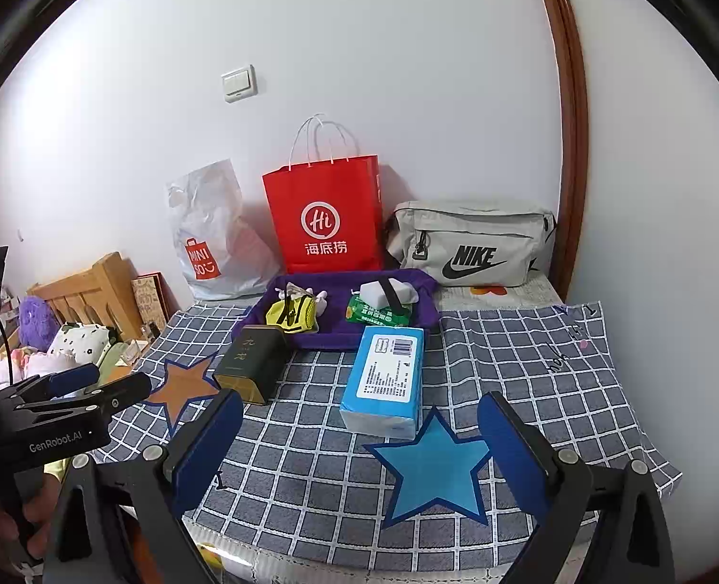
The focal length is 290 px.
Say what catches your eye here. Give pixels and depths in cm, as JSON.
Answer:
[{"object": "soft blue plastic-wrapped tissue pack", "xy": [384, 379], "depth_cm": 35.4}]

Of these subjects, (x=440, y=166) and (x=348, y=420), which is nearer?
(x=348, y=420)

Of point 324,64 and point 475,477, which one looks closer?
point 475,477

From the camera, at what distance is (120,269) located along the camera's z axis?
82.7 cm

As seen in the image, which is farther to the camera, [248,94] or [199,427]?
[248,94]

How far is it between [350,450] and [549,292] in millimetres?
551

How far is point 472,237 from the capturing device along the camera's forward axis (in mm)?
570

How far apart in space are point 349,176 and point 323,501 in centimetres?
54.9

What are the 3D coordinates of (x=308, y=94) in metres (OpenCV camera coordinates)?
(-0.120, -0.469, 0.571)

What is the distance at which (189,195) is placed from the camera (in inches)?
20.40

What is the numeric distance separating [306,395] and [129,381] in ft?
0.985

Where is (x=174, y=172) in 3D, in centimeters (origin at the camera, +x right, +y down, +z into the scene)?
(-54.0, -36.2, 68.6)

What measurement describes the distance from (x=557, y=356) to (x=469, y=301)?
0.216 meters

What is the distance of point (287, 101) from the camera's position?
0.583 metres

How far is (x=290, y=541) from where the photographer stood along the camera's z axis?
0.734 feet

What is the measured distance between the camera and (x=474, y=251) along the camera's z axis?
1.879 ft

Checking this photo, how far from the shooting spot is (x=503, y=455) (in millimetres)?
82

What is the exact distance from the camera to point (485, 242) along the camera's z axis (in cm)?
56.6
